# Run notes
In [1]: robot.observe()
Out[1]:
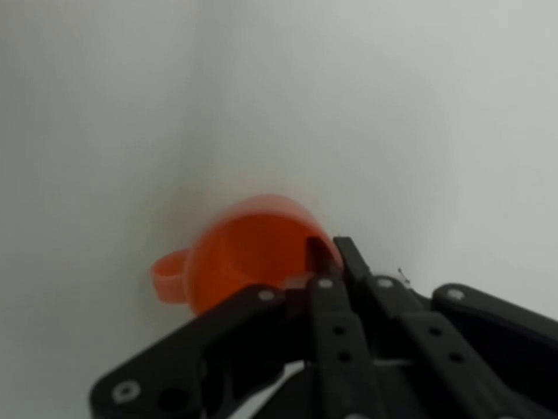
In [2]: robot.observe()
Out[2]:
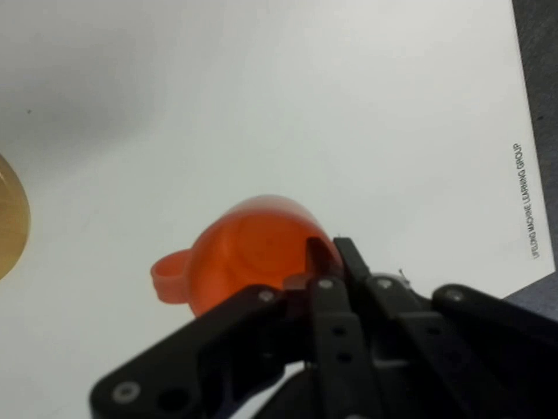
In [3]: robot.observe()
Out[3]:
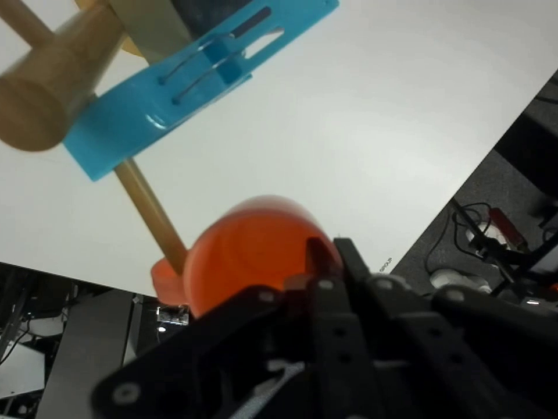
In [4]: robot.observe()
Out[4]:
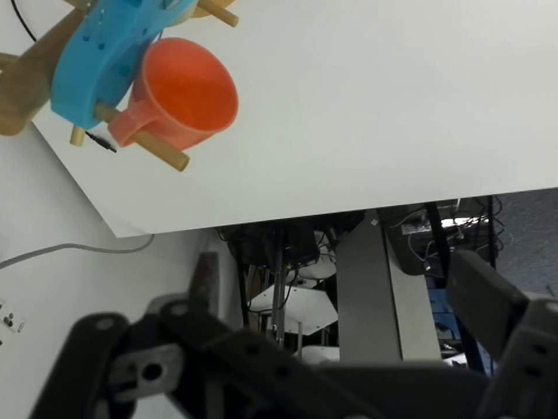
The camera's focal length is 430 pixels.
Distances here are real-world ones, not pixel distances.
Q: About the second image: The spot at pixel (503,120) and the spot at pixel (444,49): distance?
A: 3.5 inches
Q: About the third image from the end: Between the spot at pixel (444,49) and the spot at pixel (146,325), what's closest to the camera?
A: The spot at pixel (444,49)
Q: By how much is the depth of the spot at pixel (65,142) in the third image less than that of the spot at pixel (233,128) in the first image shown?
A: 1.0 inches
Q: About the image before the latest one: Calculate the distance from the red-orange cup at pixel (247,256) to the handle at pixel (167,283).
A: 1.4 inches
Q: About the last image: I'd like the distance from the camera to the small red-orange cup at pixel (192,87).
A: 9.3 inches
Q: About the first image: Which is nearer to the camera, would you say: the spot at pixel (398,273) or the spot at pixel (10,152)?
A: The spot at pixel (10,152)
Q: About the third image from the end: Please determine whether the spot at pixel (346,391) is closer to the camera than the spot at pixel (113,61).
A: Yep
